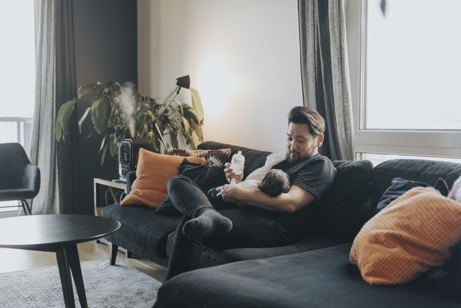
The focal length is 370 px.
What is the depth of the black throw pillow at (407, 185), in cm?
148.0
